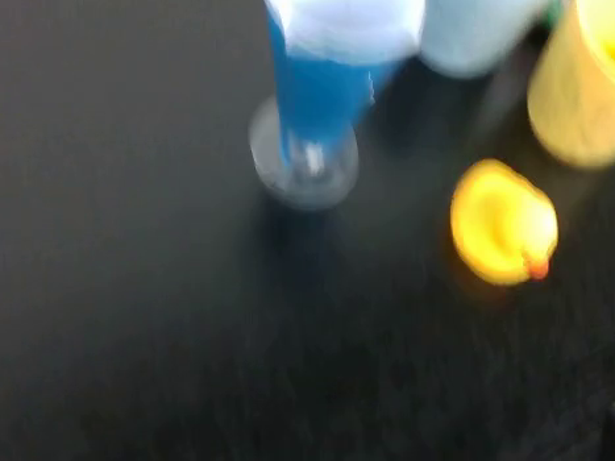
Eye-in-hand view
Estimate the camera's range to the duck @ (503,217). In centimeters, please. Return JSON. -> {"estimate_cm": 37.8}
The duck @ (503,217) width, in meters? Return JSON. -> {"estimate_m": 0.053}
